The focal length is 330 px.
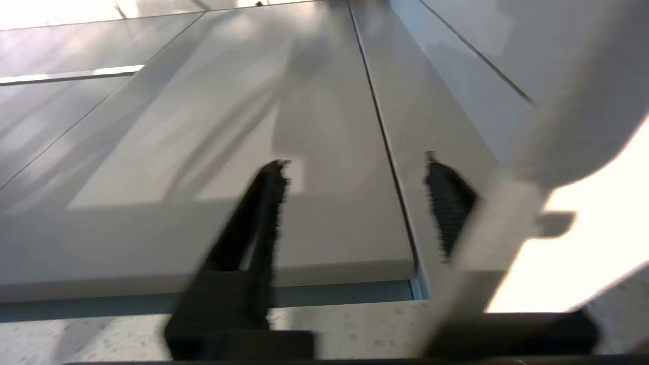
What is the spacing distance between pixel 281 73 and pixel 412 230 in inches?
10.45

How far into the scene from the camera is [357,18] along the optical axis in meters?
0.523

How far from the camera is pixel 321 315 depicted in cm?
12.5

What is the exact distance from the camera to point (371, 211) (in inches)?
7.91

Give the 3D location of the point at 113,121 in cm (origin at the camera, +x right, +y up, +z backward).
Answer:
(-21.0, 6.2, -32.3)

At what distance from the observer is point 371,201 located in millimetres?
207

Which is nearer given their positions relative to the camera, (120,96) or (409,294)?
(409,294)

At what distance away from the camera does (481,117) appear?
0.777 feet

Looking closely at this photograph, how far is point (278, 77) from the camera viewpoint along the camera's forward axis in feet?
1.215

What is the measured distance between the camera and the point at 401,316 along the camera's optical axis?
0.125 metres

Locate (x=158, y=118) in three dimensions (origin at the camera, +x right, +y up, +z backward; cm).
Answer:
(-16.2, 6.4, -31.9)

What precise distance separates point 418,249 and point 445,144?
3.89 inches

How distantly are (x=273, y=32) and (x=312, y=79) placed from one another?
21.3cm

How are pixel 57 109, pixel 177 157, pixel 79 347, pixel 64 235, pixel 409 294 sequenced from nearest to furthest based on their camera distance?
pixel 79 347 → pixel 409 294 → pixel 64 235 → pixel 177 157 → pixel 57 109

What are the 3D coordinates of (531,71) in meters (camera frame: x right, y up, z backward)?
(0.117, 0.064, -0.183)

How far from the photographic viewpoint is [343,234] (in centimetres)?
18.9

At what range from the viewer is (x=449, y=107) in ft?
0.911

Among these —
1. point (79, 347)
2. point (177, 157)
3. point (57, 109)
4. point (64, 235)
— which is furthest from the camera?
point (57, 109)

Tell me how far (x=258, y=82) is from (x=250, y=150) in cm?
13.6

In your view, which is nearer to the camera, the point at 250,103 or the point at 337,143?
the point at 337,143

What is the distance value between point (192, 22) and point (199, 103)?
1.264 feet

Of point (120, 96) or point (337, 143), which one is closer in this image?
point (337, 143)

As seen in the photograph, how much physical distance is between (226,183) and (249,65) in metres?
0.230
